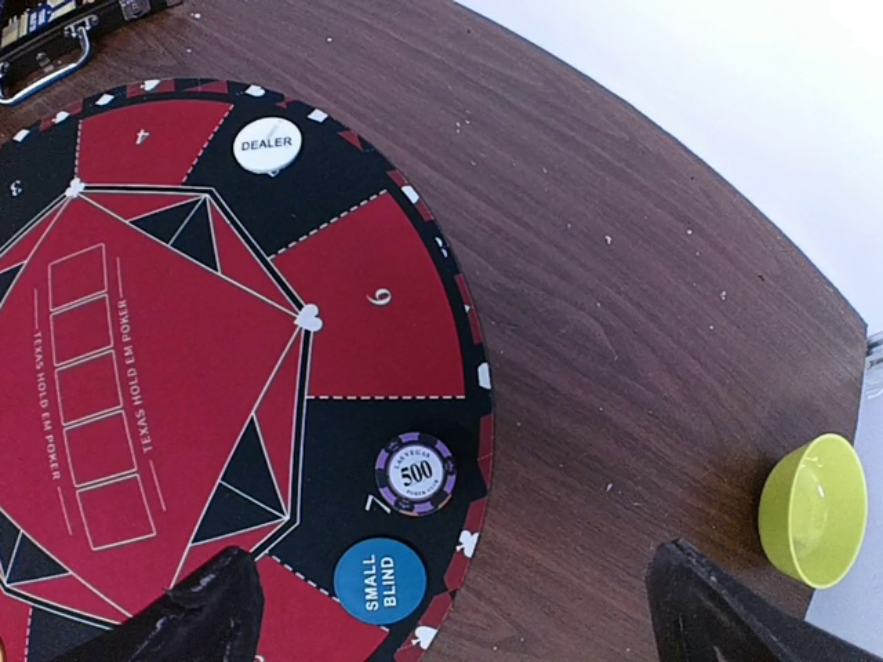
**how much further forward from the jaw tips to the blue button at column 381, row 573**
Approx. 0.089m.

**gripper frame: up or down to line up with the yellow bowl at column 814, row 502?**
In the gripper's own frame, pointing straight at the yellow bowl at column 814, row 502 requires the gripper to move down.

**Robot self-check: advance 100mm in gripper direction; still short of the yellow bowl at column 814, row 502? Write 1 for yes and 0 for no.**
1

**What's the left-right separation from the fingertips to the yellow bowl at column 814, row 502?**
0.292m to the right to line up with the yellow bowl at column 814, row 502.

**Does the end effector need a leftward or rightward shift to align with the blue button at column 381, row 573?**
For the blue button at column 381, row 573, it's left.

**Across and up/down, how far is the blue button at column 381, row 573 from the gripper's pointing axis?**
Aligning the claw with the blue button at column 381, row 573 in the end effector's frame takes 0.037m to the left and 0.119m down.

